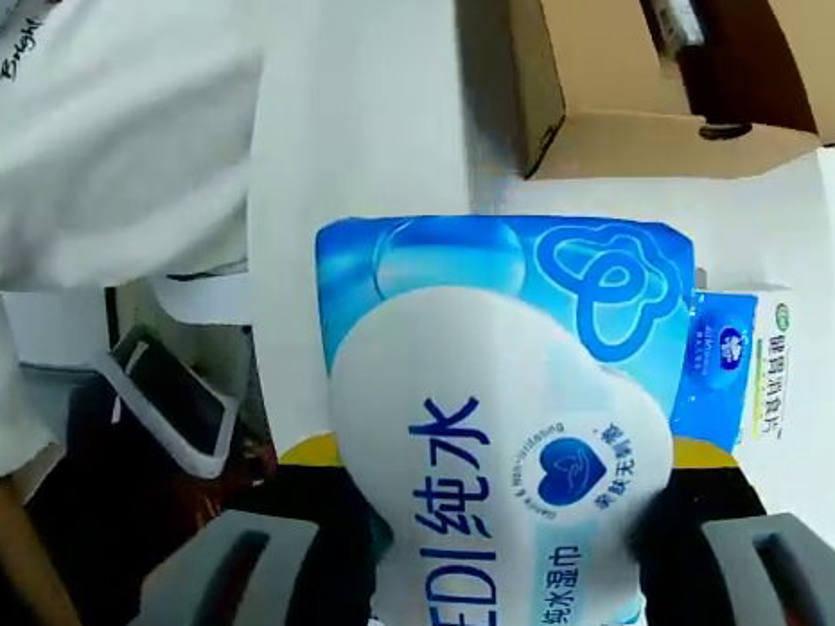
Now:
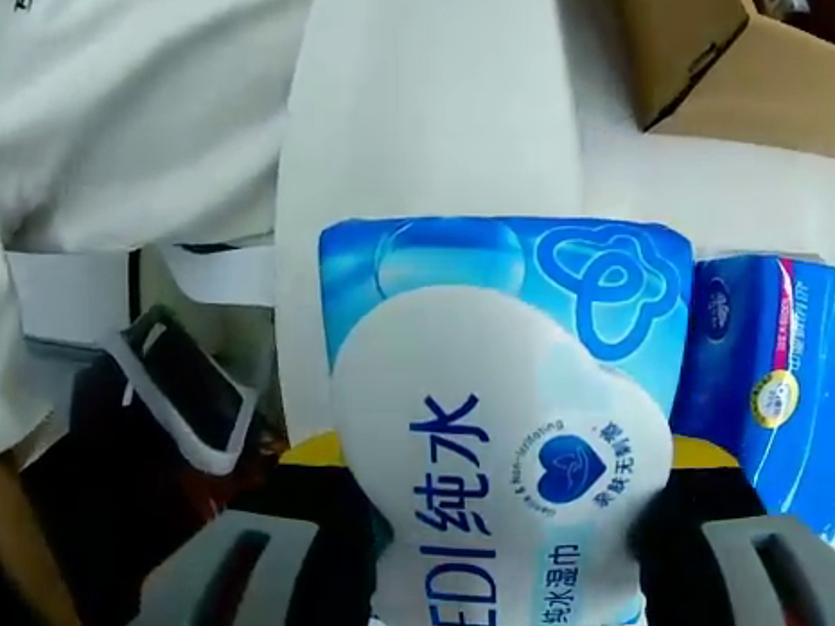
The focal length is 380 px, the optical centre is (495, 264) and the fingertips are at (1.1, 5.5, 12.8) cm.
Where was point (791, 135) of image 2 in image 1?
[664, 170]
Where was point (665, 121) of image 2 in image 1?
[536, 173]
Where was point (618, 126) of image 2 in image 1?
[508, 170]
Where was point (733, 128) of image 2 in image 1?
[603, 172]
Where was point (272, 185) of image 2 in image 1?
[241, 220]
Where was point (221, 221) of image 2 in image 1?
[198, 254]
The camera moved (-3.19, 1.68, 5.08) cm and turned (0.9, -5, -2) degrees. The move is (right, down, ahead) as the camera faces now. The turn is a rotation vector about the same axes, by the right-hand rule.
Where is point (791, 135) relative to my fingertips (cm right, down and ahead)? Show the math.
In image 1: (664, 170)
Lens distortion: too large to triangulate
Depth by eye ≈ 13.9 cm
Right of the camera ≈ 14.8 cm
Down from the camera ≈ -6.5 cm
Offset = (right, down, depth) − fingertips = (14.8, -6.5, 13.9) − (1.1, 5.5, 12.8) = (13.7, -12.0, 1.1) cm
Would closing now pinch that exact spot? no
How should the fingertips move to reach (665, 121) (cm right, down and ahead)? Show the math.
In image 1: (536, 173)
Lens distortion: too large to triangulate
Depth by eye ≈ 14.3 cm
Right of the camera ≈ 7.3 cm
Down from the camera ≈ -6.2 cm
Offset = (right, down, depth) − fingertips = (7.3, -6.2, 14.3) − (1.1, 5.5, 12.8) = (6.2, -11.7, 1.5) cm
Would closing now pinch that exact spot? no
